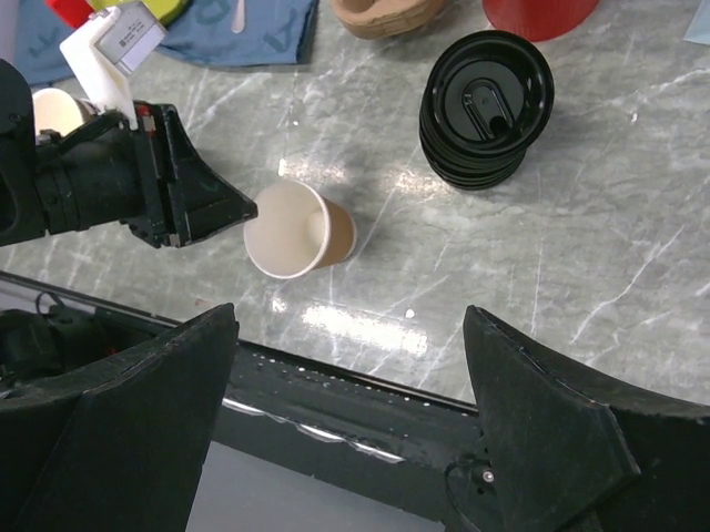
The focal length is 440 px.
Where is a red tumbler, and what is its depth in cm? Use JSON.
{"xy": [530, 19], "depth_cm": 36.4}
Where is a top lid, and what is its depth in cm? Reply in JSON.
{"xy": [489, 93], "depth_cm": 32.2}
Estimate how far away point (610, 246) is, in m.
0.375
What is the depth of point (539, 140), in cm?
39.5
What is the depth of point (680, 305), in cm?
35.7
